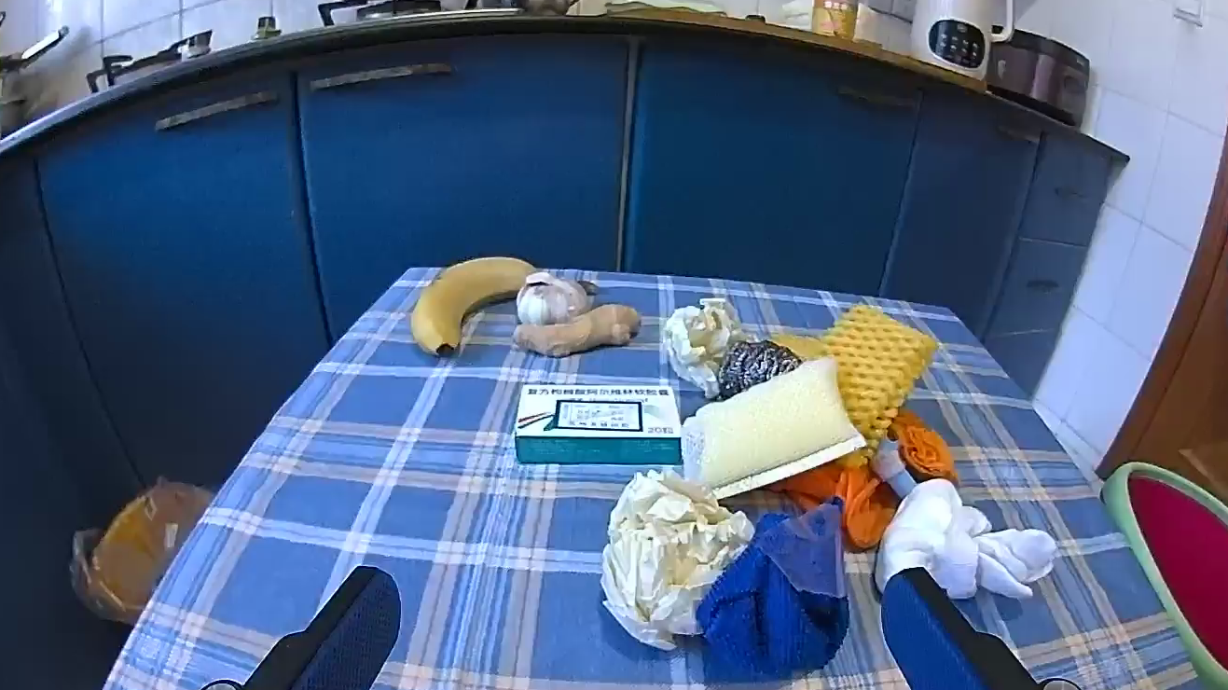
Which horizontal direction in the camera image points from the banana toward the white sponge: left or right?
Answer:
Right
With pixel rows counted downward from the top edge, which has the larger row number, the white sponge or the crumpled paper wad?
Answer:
The crumpled paper wad
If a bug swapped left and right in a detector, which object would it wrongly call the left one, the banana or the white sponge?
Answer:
The white sponge
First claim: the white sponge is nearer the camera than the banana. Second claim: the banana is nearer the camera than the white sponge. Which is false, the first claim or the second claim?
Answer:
The second claim
